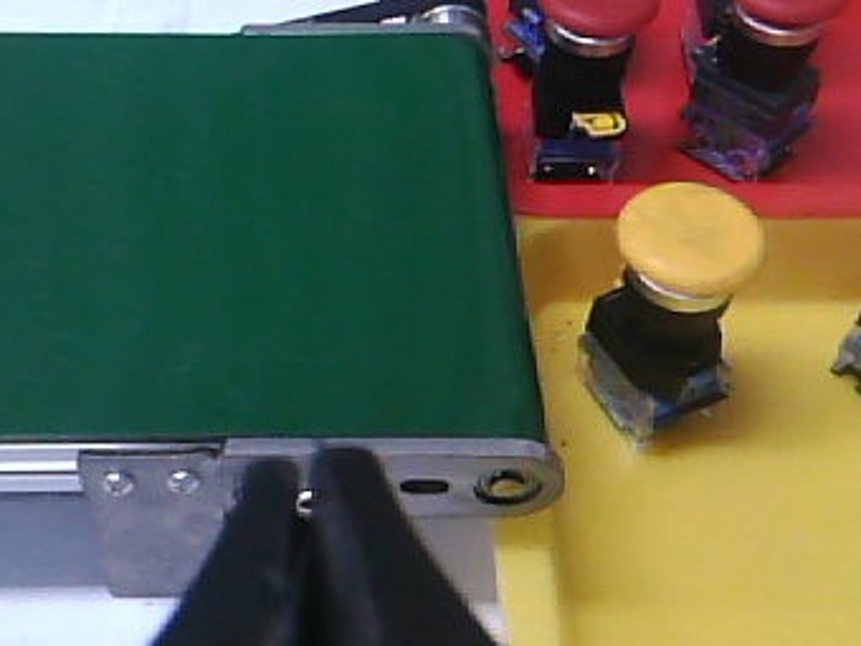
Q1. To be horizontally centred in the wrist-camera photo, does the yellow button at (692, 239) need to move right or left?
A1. Left

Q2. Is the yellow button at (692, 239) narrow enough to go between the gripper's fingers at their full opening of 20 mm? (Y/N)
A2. N

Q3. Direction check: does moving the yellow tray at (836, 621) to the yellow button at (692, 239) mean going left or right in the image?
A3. Left

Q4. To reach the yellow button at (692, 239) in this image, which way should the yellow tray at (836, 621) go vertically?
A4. Up

